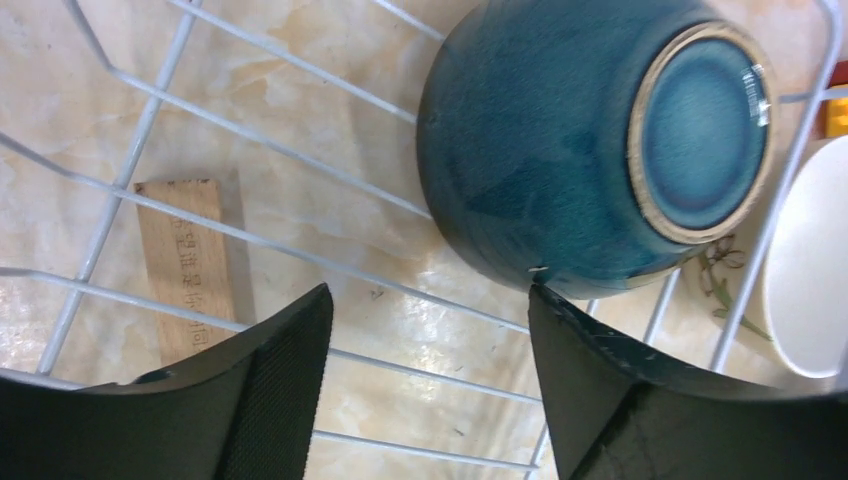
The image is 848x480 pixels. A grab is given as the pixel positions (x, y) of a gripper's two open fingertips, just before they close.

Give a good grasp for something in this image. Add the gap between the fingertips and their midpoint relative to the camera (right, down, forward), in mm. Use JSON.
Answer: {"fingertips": [[86, 274], [262, 249]], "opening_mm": 57, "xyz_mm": [-90, 8, 154]}

